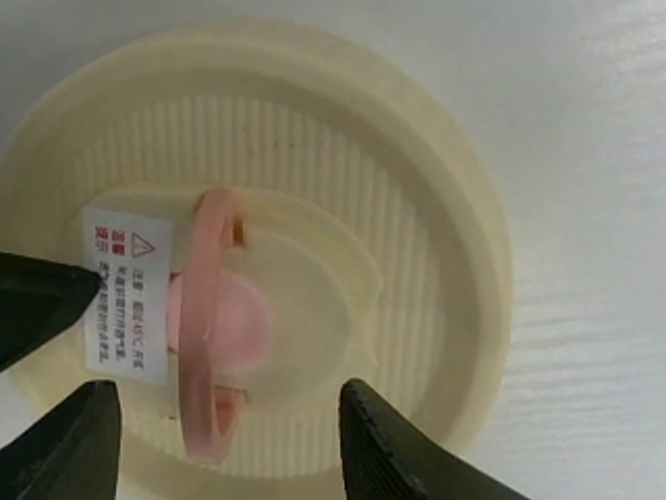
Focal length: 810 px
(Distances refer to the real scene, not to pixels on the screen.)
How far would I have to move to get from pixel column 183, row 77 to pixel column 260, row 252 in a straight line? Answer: 0.036m
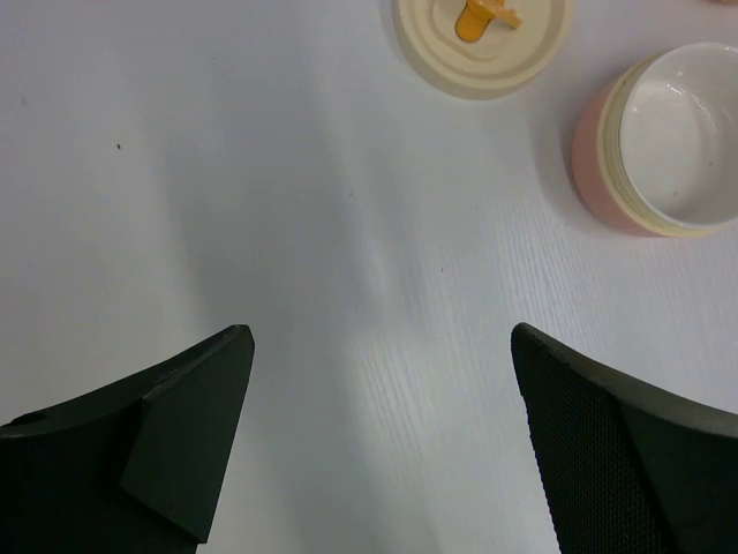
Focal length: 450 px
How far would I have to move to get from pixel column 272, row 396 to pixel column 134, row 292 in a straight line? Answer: 0.112m
